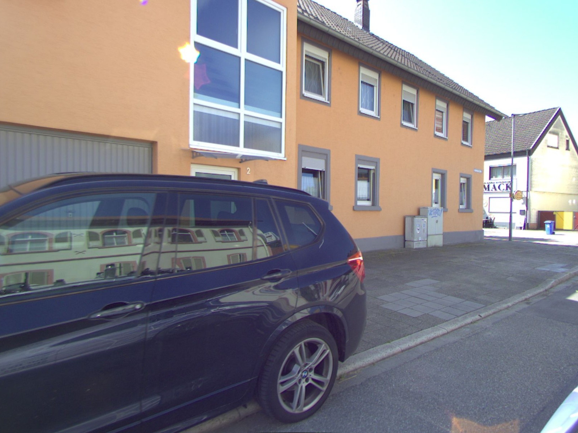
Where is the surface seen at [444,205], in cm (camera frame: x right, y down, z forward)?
(641, -46, 1457)

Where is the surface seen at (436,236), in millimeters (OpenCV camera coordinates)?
(5463, 703, 13104)

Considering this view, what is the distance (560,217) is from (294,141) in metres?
28.9

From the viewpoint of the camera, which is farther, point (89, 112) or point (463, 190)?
point (463, 190)

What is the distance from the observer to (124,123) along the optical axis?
18.2 feet

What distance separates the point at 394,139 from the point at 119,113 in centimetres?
900

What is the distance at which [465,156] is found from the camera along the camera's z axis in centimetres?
1550

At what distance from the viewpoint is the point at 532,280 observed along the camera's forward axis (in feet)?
24.5

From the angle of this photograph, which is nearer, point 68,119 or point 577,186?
point 68,119

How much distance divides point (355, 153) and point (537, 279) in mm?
5593

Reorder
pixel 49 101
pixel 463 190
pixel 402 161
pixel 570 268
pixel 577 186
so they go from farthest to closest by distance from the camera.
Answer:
pixel 577 186 > pixel 463 190 > pixel 402 161 > pixel 570 268 > pixel 49 101

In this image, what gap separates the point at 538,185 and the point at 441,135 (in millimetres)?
21101

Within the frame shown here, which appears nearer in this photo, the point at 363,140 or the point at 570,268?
the point at 570,268

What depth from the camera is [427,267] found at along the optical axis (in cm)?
857

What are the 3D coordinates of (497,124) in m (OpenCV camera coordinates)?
(20.73, -8.80, 34.90)

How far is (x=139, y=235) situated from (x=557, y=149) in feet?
125

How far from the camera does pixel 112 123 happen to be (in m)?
5.40

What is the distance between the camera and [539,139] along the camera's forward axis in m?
29.1

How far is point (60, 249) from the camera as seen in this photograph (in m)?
2.92

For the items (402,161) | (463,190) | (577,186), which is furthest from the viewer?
(577,186)

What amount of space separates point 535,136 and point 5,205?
118ft

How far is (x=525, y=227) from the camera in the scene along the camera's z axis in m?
29.2

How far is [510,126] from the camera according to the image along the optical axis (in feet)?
109
